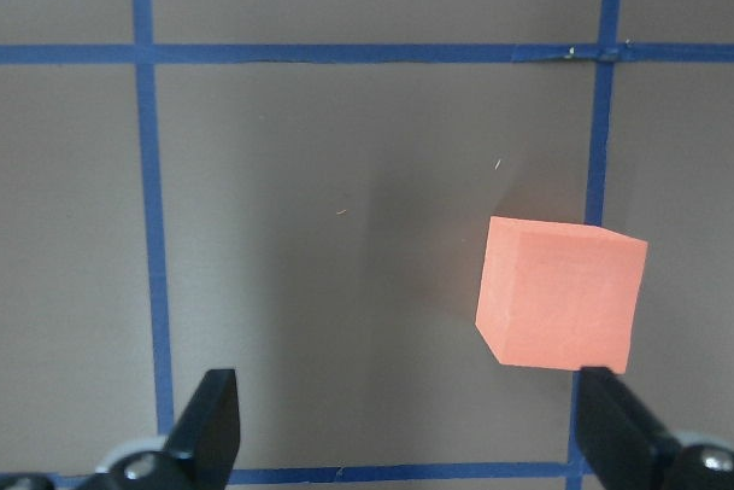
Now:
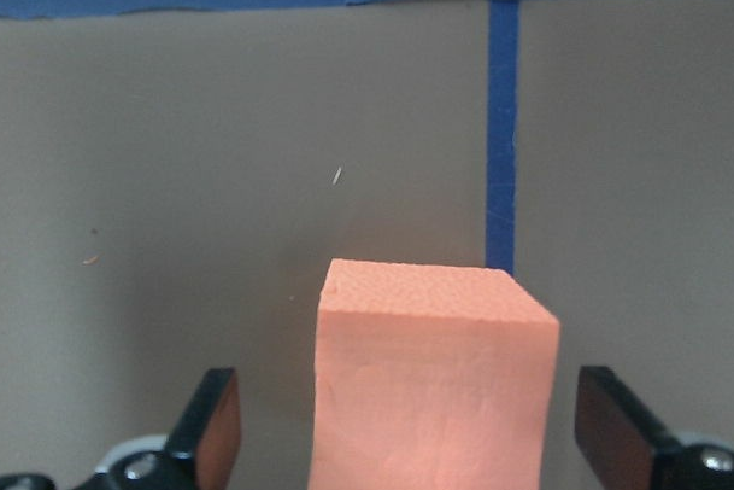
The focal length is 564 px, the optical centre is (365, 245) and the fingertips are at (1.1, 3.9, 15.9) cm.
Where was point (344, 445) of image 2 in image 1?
[527, 308]
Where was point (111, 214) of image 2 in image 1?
[357, 184]
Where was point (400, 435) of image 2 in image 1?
[558, 303]
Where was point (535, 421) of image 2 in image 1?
[631, 297]
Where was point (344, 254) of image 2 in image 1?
[498, 213]
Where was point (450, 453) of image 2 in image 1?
[584, 314]
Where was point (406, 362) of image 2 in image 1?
[563, 262]
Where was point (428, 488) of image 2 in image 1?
[571, 334]
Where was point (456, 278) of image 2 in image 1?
[572, 227]
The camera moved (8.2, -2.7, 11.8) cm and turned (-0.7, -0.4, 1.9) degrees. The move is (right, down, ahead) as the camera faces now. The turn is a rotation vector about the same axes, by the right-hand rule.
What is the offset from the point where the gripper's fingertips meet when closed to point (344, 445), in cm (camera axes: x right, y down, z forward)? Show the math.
Same point in image 1: (527, 308)
Lens distortion: small
Corrected for the turn = (527, 308) rotated by (0.7, 0.4, -1.9) degrees = (533, 296)
Shift in x = 533 - 344 = 189 px
Pixels from centre = 533 - 365 = 168 px
Depth = (focal length × move right - pixels from centre × move ahead) / shift = (564 × 8.2 - 168 × 11.8) / 189 = (4624.8 - 1982.4) / 189 = 2642.4 / 189 = 14.0 cm
Right of the camera = (x - centre x) × depth / focal length = (344 - 365) × 14.0 / 564 = -0.5 cm
Down from the camera = (y - centre y) × depth / focal length = (445 - 245) × 14.0 / 564 = 5.0 cm
From the fingertips = (right, down, depth) - fingertips = (-0.5, 5.0, 14.0) - (1.1, 3.9, 15.9) = (-1.6, 1.1, -1.9) cm
If I closed now, would that point be between the fingertips? yes
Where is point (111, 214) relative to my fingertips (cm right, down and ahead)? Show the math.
Same point in image 1: (357, 184)
Lens distortion: small
Corrected for the turn = (357, 184) rotated by (0.7, 0.4, -1.9) degrees = (359, 177)
Shift in x = 359 - 111 = 248 px
Pixels from centre = 359 - 365 = -6 px
Depth = (focal length × move right - pixels from centre × move ahead) / shift = (564 × 8.2 - (-6) × 11.8) / 248 = (4624.8 - (-70.8)) / 248 = 4695.6 / 248 = 18.9 cm
Right of the camera = (x - centre x) × depth / focal length = (111 - 365) × 18.9 / 564 = -8.5 cm
Down from the camera = (y - centre y) × depth / focal length = (214 - 245) × 18.9 / 564 = -1.0 cm
From the fingertips = (right, down, depth) - fingertips = (-8.5, -1.0, 18.9) - (1.1, 3.9, 15.9) = (-9.6, -4.9, 3.0) cm
If I closed now, would that point be between the fingertips? no
